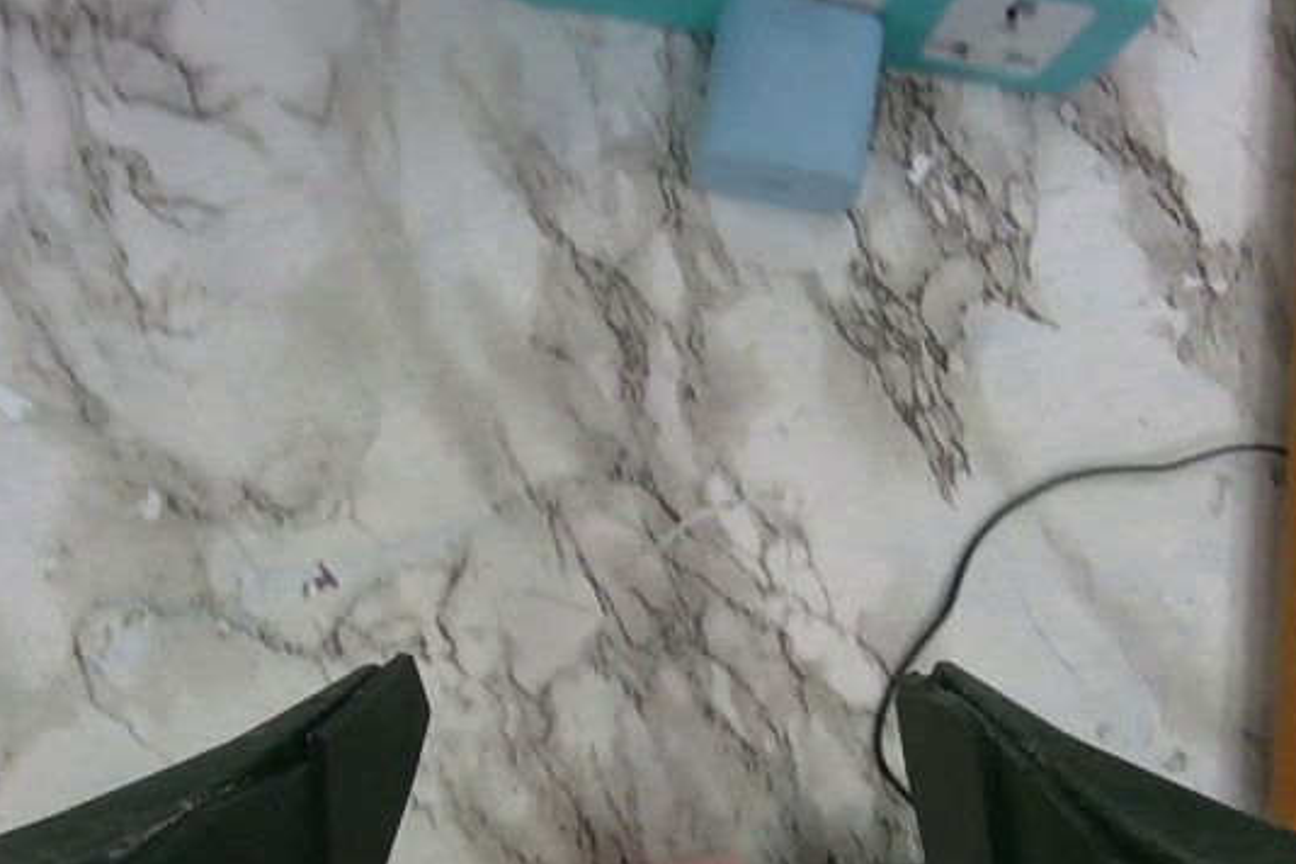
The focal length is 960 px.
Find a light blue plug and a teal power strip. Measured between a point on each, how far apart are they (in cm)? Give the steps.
Light blue plug: pixel (797, 59), depth ≈ 22.9 cm
Teal power strip: pixel (1039, 35), depth ≈ 23.8 cm
Gap across the image ≈ 6.4 cm
Depth gap = 23.8 - 22.9 = 0.9 cm
Straight-line distance = √(gap across the image² + depth gap²) = √(6.4² + 0.9²) = 6.5 cm
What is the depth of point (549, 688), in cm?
25.3
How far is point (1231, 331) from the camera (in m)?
0.275
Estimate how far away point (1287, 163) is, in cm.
27.6
